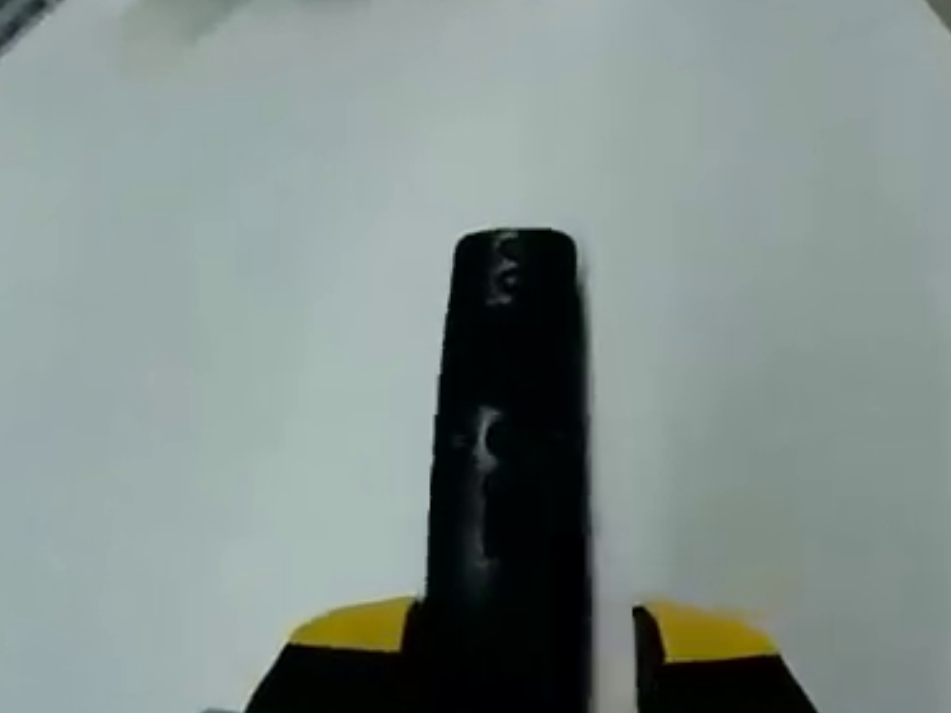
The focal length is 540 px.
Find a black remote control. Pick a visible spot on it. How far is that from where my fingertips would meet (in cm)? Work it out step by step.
Where the fingertips would meet: at (527, 539), depth ≈ 12.4 cm
Black remote control: at (507, 522), depth ≈ 11.6 cm
Forward = object depth - fingertip depth = 11.6 - 12.4 = -0.8 cm
Right of the fingertips ≈ -0.4 cm
Down from the fingertips ≈ -0.8 cm
Straight-line distance = sqrt(forward^2 + right^2 + down^2) = sqrt((-0.8)^2 + (-0.4)^2 + (-0.8)^2) = 1.2 cm
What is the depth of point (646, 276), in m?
0.180
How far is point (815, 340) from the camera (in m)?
0.169
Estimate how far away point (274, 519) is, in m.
0.141
